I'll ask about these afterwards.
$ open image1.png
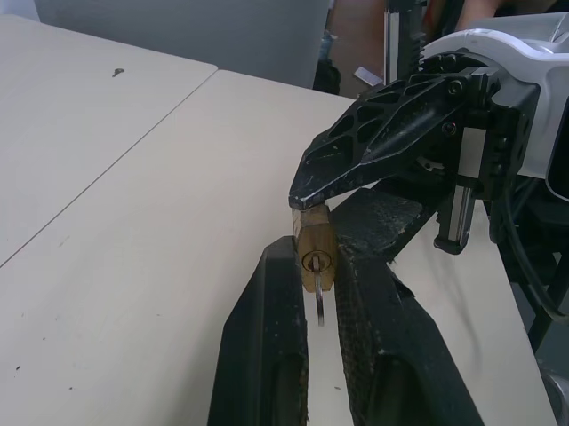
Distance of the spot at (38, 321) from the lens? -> 21.3 cm.
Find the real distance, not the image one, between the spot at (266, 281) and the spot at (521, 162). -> 10.8 cm.
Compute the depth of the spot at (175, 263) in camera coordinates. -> 26.1 cm.
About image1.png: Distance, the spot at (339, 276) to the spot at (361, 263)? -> 1.2 cm.
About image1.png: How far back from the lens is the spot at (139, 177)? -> 32.9 cm.
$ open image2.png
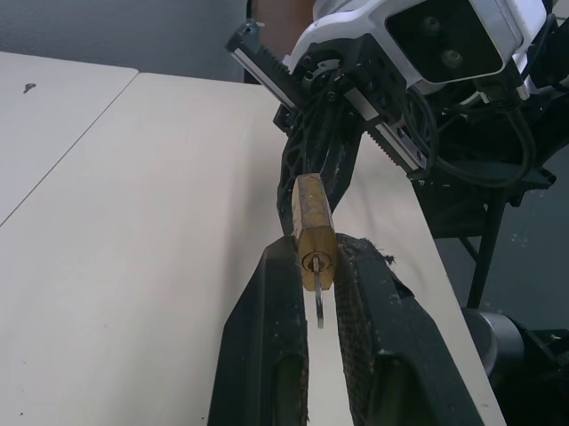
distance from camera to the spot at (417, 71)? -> 15.6 cm.
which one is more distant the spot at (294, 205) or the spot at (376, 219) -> The spot at (376, 219).
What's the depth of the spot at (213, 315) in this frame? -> 24.2 cm.
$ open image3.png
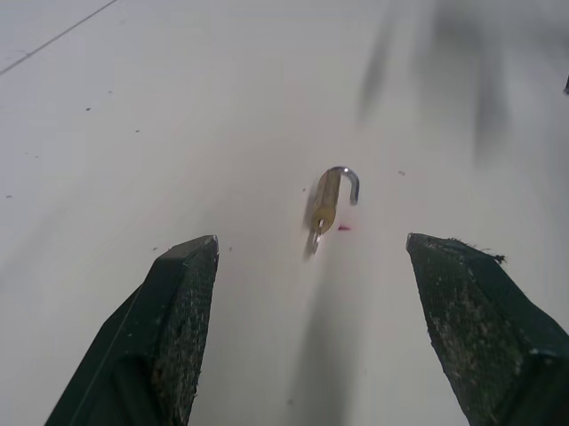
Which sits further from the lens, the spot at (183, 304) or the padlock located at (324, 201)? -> The padlock located at (324, 201).
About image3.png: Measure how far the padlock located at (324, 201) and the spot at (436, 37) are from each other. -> 21.8 cm.
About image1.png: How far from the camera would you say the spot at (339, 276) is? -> 8.7 cm.
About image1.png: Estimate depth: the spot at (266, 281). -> 7.2 cm.
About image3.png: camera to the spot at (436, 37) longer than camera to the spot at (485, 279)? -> Yes.
